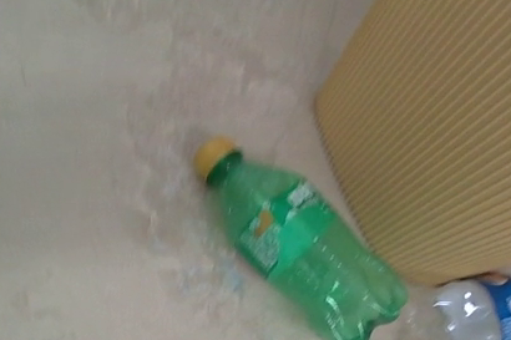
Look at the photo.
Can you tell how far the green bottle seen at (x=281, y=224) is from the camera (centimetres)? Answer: Roughly 27.6 cm
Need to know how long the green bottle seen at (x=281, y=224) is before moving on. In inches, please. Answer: Roughly 6.2 in
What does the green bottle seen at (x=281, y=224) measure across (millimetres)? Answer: Roughly 57 mm
